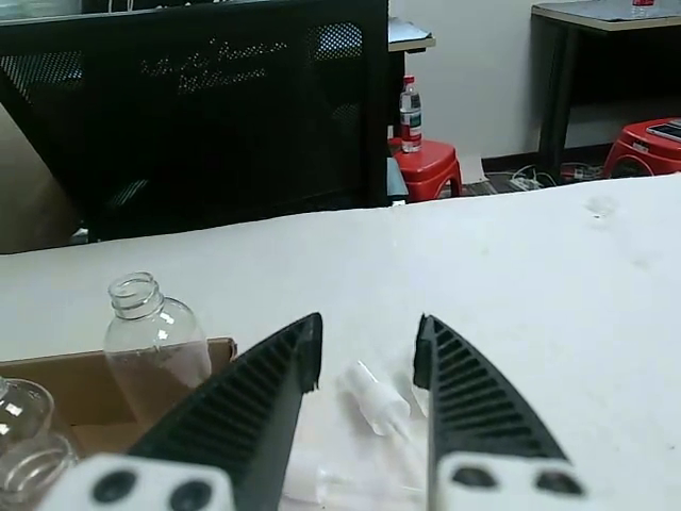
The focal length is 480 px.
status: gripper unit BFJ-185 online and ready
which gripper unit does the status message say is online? it says unit BFJ-185 is online.
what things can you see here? there are clear bottles, a brown box, white plastic pieces on a white table, a black mesh chair, red stools, desks and the black gripper fingers.
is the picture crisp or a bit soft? it's a bit soft, without much fine detail.
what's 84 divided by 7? 84 divided by 7 is 12.
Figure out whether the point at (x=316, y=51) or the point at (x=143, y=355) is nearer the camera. For the point at (x=143, y=355) versus the point at (x=316, y=51), closer to the camera is the point at (x=143, y=355).
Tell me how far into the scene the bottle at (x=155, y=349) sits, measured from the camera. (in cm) The camera's distance to the bottle at (x=155, y=349) comes out to 20.5 cm.
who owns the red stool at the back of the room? i can't tell who owns it from a photo.
